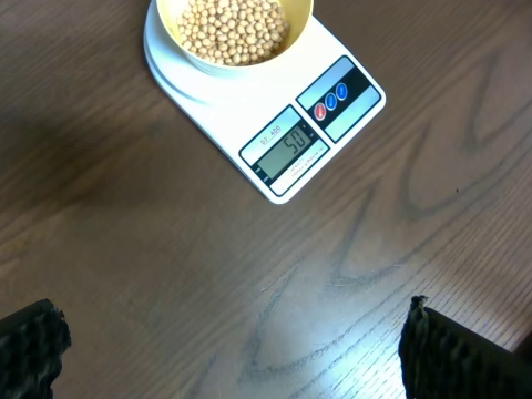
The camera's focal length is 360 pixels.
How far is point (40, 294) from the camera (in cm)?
31.6
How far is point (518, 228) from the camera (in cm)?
34.8
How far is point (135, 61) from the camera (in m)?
0.35
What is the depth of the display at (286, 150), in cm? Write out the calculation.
Actual size ≈ 5.1 cm
Edge pixels: (265, 171), (304, 133)
Size in pixels = √((304 − 265)² + (171 − 133)²) = 54 px
Depth = focal length × actual size / size in pixels = 360 × 5.1 / 54 = 34.0 cm
